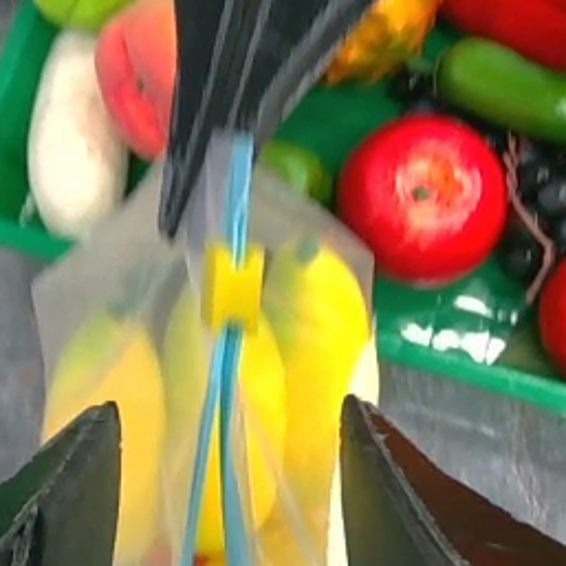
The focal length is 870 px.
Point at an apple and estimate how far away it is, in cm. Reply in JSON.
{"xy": [423, 186], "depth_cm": 37.4}
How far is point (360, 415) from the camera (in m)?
0.141
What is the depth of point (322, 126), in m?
0.452
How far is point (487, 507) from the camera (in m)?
0.103
